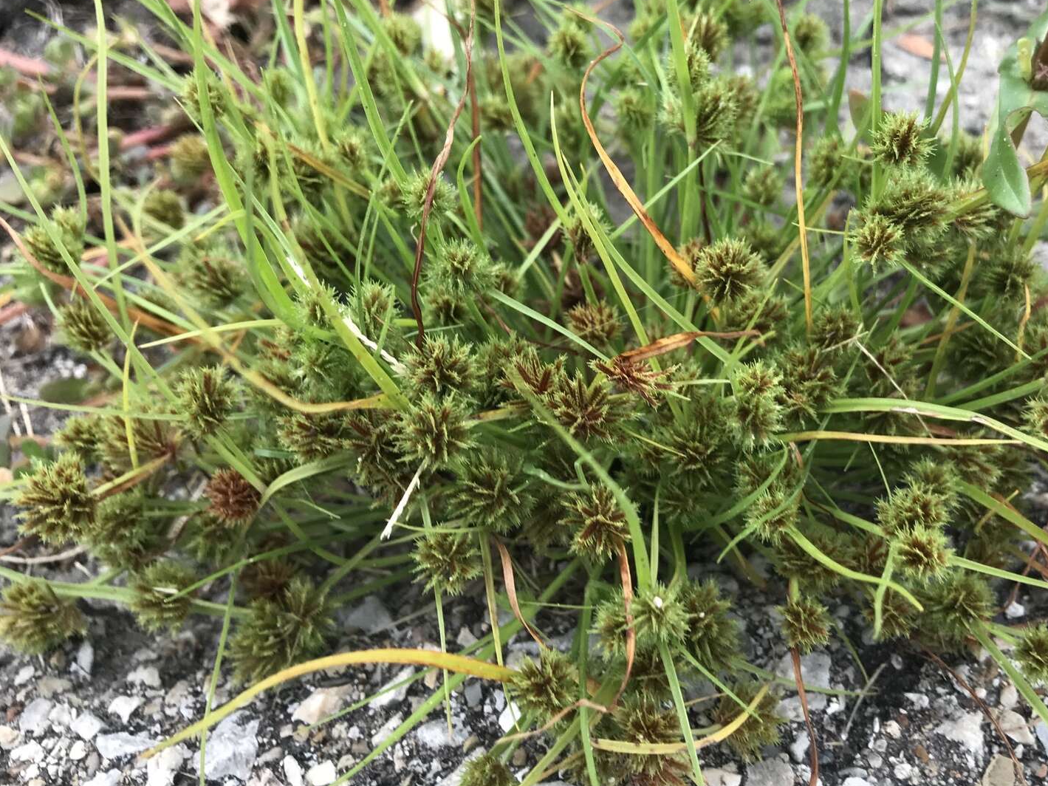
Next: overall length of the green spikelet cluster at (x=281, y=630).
Maybe 0.015 metres.
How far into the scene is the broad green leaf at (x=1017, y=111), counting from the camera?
Maybe 0.183 metres.
